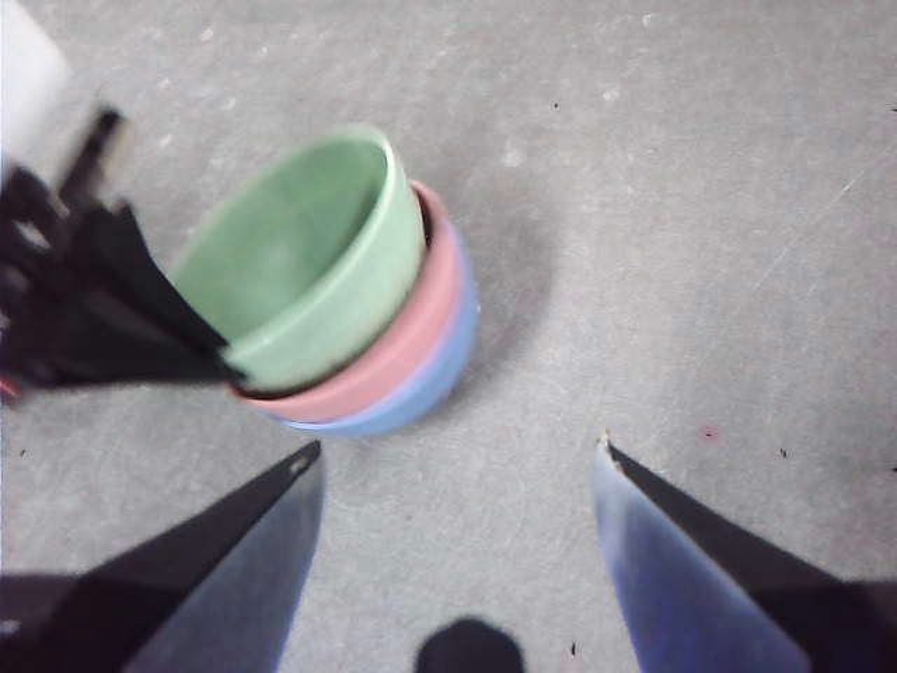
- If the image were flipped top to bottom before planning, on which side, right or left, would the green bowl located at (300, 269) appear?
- left
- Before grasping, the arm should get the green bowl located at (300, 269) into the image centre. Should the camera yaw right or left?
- left
